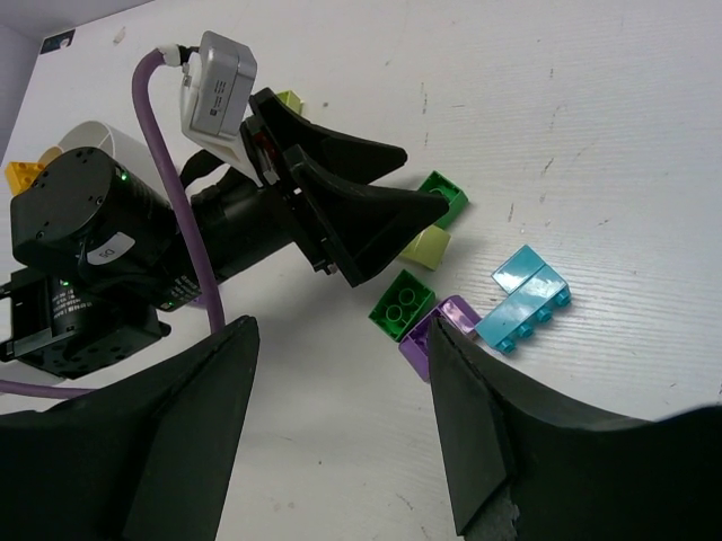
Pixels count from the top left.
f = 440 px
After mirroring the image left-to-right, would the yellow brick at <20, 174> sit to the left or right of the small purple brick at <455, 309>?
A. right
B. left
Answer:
A
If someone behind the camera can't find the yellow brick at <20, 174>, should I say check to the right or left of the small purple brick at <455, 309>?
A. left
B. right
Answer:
A
